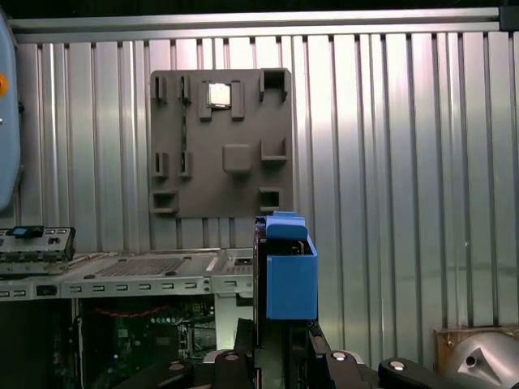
The segment joining the square silver processor chip at (x=219, y=92) and the grey parts tray at (x=203, y=184) has a length of 13.4 centimeters.
The physical width of the square silver processor chip at (x=219, y=92) comes out to 3.1 centimeters.
Seen from the camera, the grey parts tray at (x=203, y=184) lies at a depth of 46.8 centimeters.
